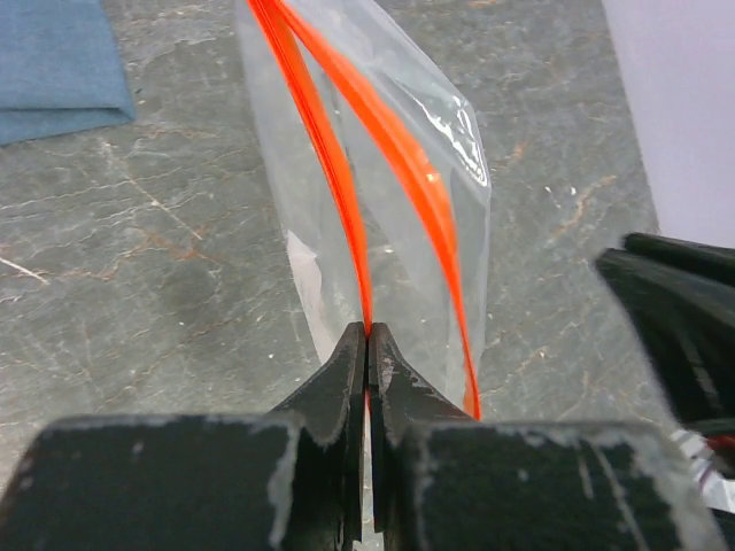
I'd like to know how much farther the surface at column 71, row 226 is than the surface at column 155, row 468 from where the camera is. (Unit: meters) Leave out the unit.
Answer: 0.228
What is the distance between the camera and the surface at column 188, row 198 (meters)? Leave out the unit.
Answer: 0.297
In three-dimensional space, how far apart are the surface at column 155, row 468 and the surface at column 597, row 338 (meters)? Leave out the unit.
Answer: 0.548
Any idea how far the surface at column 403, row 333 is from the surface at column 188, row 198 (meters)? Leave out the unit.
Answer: 0.192
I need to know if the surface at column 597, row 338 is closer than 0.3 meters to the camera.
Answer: No.
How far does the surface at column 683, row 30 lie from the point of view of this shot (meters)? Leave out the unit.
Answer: 0.595
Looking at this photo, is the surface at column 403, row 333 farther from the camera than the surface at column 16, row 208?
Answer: Yes.
